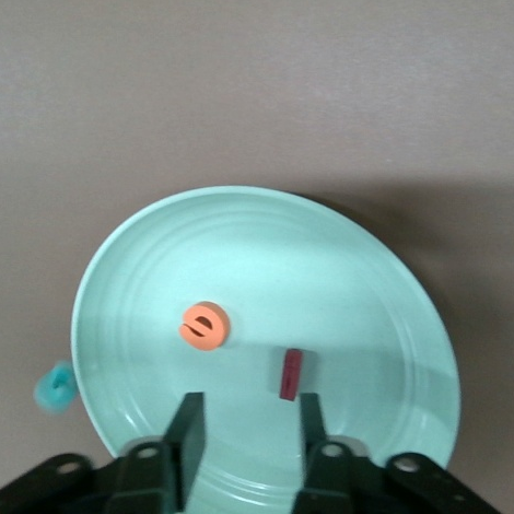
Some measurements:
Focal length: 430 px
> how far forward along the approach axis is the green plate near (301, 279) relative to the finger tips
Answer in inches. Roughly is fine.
2 in
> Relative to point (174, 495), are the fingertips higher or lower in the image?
higher
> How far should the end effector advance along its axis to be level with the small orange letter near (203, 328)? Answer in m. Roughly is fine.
0.06 m
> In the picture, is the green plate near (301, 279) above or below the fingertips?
above
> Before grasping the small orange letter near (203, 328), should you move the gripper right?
no
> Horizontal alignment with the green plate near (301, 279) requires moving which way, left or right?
right
